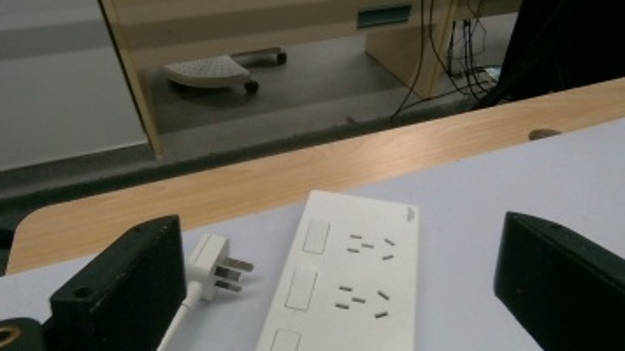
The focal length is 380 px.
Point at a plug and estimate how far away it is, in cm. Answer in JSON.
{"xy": [215, 269], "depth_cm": 24.7}
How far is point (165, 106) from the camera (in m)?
1.65
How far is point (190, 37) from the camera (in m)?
1.20
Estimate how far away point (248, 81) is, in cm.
169.1
